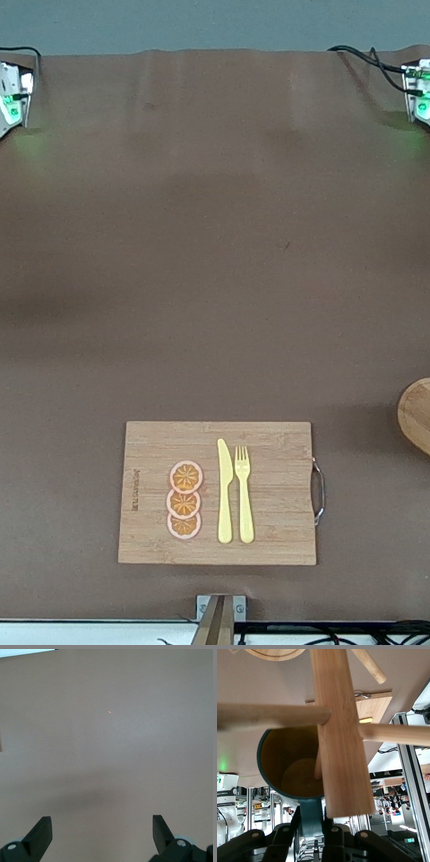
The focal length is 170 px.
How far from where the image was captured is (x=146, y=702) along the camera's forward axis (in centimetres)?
59.6

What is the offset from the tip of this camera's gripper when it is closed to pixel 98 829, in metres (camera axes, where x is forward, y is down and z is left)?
(0.457, 0.209, 0.024)

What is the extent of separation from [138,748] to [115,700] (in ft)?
0.615

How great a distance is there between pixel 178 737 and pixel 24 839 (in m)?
0.580

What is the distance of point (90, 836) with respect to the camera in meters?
0.623

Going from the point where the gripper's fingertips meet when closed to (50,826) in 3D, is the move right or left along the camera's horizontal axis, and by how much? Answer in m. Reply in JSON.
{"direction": "left", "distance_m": 0.047}

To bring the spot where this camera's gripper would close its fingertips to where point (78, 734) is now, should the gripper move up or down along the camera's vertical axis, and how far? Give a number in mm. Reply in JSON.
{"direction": "up", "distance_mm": 135}

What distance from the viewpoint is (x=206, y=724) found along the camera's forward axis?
587 millimetres

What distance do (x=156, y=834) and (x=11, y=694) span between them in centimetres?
67.3

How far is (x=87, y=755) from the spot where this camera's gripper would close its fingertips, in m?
0.458

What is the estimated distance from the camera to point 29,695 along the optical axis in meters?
0.618

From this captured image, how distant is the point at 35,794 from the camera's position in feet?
2.063

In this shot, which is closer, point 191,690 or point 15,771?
point 191,690

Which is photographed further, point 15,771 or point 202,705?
point 15,771

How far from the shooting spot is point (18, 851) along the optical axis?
0.337 feet

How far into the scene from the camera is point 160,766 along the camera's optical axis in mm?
601

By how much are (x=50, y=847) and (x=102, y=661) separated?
0.695 meters

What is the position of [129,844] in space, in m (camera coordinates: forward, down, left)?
(0.616, 0.325, -0.082)

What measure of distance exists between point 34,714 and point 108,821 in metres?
0.466

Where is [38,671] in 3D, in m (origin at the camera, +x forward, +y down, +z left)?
(0.613, -0.297, 0.238)

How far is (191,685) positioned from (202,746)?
0.217 meters

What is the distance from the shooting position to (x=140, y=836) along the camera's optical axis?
24.13 inches

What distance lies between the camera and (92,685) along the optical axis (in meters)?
0.604

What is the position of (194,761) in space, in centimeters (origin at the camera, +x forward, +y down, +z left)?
(59.4, 2.0, -31.3)
